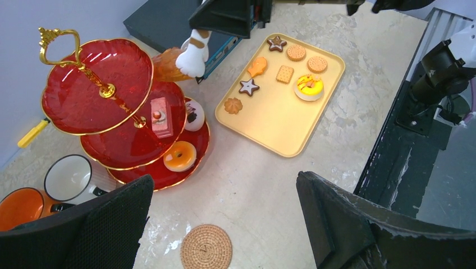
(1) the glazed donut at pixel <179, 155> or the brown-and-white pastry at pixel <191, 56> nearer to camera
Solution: the brown-and-white pastry
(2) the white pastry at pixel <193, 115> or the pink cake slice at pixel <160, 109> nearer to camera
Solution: the pink cake slice
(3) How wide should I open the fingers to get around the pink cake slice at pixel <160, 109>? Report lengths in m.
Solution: 0.033m
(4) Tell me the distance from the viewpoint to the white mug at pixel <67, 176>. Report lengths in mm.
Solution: 456mm
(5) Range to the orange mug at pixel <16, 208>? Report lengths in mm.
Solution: 451mm
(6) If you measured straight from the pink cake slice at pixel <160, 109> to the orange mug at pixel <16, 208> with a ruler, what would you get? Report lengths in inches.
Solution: 13.3in
